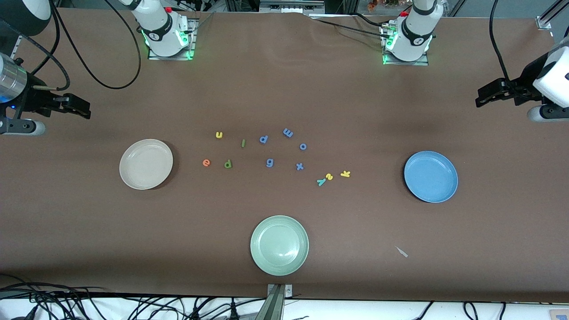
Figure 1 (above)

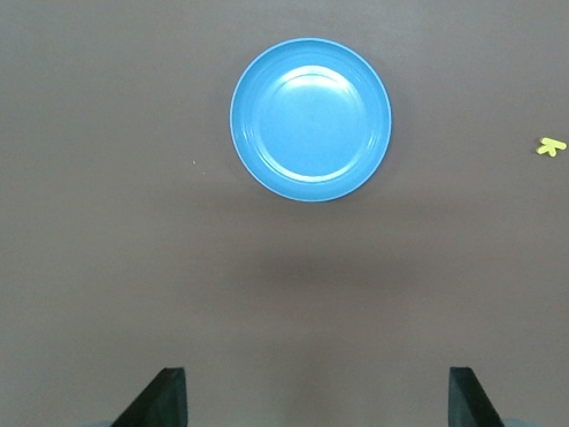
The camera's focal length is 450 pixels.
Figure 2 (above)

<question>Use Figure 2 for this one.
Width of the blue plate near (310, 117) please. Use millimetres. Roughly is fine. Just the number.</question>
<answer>197</answer>
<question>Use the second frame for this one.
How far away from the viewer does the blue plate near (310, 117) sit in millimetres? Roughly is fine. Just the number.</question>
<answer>560</answer>
